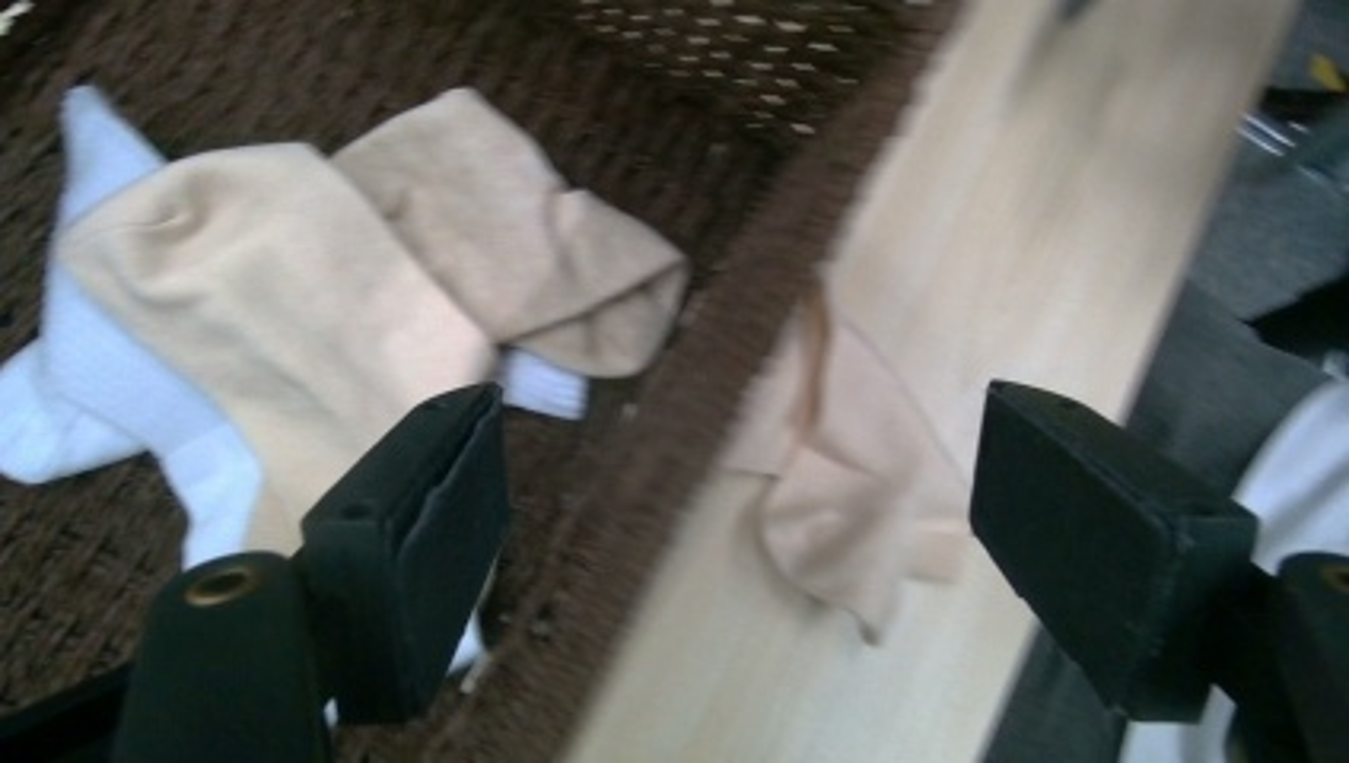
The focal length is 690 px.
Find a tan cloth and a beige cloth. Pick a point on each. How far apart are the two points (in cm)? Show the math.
Tan cloth: pixel (564, 278), depth ≈ 22.8 cm
Beige cloth: pixel (863, 526), depth ≈ 27.0 cm
Gap in the image plane ≈ 14.3 cm
Depth gap = 27.0 − 22.8 = 4.2 cm
Distance = √(gap in the image plane² + depth gap²) = √(14.3² + 4.2²) = 14.9 cm
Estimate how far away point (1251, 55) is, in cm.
33.1
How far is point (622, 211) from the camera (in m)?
0.26
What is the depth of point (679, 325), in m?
0.25
